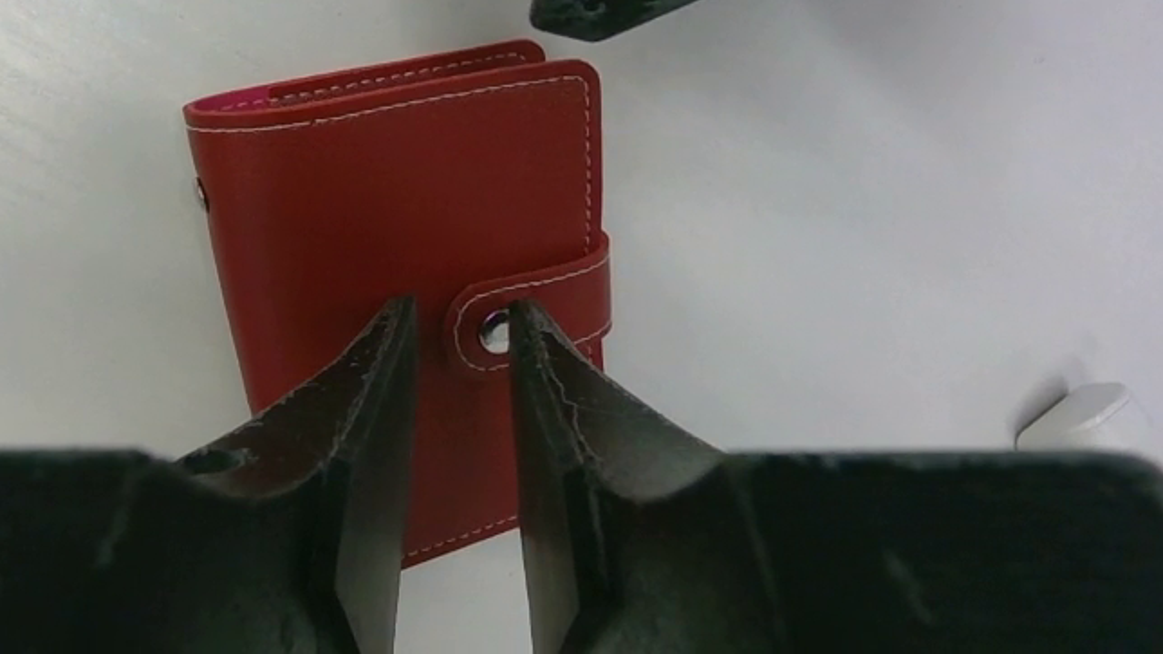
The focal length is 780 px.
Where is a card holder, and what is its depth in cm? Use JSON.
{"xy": [401, 176], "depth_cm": 14.1}
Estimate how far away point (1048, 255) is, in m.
0.257
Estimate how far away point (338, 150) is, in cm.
13.6
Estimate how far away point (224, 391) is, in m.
0.164
